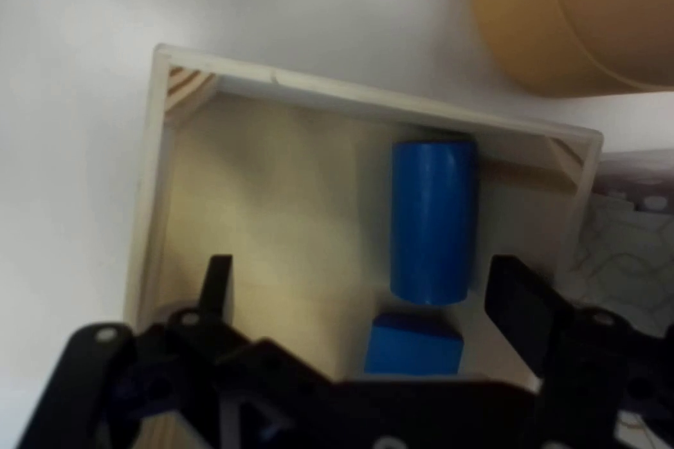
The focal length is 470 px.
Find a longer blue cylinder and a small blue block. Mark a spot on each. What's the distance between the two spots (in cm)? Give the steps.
Longer blue cylinder: at (432, 223), depth ~ 17.6 cm
Small blue block: at (413, 347), depth ~ 19.2 cm
Gap in the image plane ~ 5.0 cm
Depth gap = 19.2 - 17.6 = 1.6 cm
Total distance = sqrt(gap in the image plane**2 + depth gap**2) = sqrt(5.0**2 + 1.6**2) = 5.2 cm
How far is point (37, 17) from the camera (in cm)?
17.1
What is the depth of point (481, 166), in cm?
18.8
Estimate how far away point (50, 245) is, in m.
0.186
